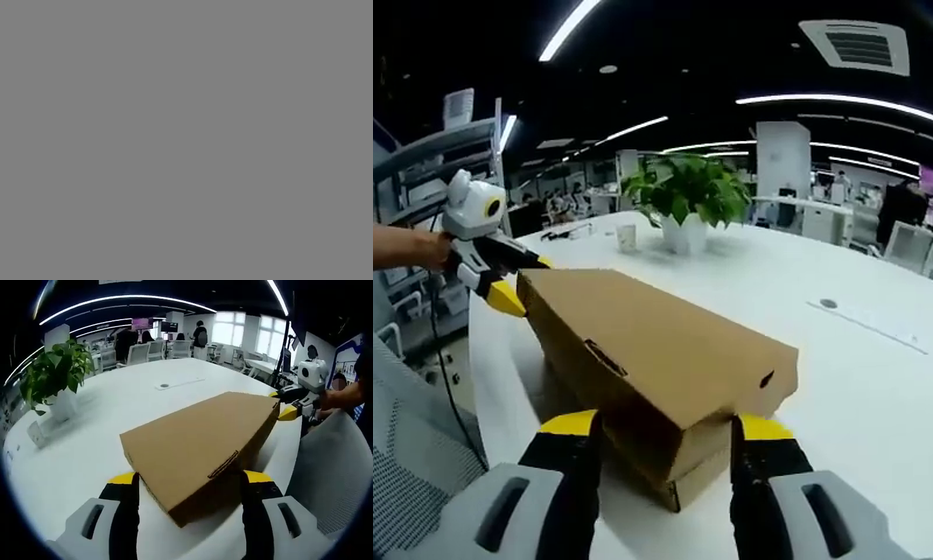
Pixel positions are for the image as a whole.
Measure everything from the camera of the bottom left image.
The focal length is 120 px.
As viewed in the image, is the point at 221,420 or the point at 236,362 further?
the point at 236,362

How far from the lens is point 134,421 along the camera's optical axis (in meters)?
0.340

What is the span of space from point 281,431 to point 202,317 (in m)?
6.871

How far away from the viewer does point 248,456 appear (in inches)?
5.09

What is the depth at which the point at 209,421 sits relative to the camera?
16.4 cm

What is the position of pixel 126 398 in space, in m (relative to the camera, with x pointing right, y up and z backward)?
(-0.257, 0.080, -0.444)

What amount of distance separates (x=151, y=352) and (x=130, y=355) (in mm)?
876

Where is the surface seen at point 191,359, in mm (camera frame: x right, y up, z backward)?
(7, 623, -1184)

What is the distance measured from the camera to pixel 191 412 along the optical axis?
0.197 metres

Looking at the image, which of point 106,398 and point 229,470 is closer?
point 229,470

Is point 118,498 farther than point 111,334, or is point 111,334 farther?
point 111,334

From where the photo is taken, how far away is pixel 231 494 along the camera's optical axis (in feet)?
0.643

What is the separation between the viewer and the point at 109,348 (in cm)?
208.7

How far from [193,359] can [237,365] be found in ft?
13.579

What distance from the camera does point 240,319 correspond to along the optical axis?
3688mm

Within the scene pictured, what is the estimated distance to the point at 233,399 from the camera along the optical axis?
0.229 m
